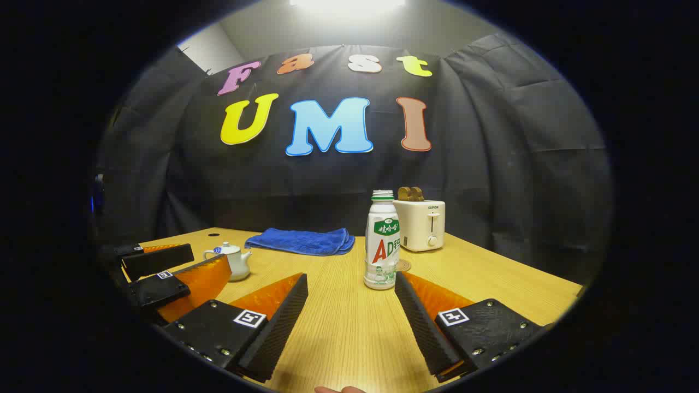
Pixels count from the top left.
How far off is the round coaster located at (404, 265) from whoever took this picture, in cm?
38.2
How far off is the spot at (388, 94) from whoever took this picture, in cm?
69.3
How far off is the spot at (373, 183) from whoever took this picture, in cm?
69.0
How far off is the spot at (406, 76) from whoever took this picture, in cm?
70.0
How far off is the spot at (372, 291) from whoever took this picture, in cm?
27.8
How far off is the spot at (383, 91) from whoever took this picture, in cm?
69.2
